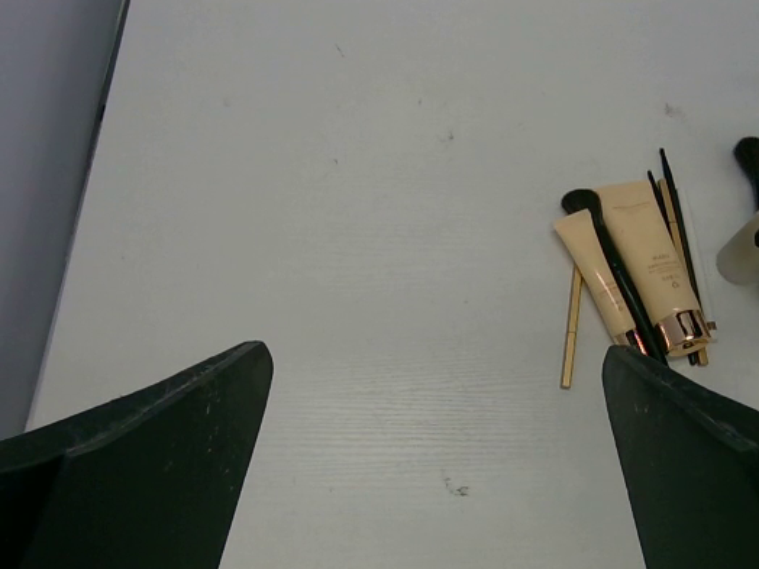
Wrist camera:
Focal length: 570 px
If a flashlight at the black brush @ 755,154 were aimed straight at the tan tube @ 635,223, which way across the photo would its beam point, left or right?
Options: left | right
=> left
If the gold stick @ 577,277 tows the black brush @ 755,154 behind it, which way is the pair heading in the image, left or right?
Options: right | left
=> left
Scrolling through this picture from its lower end, which of the gold stick @ 577,277 or the black brush @ 755,154 do you come across first?
Options: the gold stick | the black brush
=> the gold stick
Which side should I shove the gold stick @ 577,277 from, left or right, so it slides out of the frame across the closer side edge?
Options: left | right
=> left
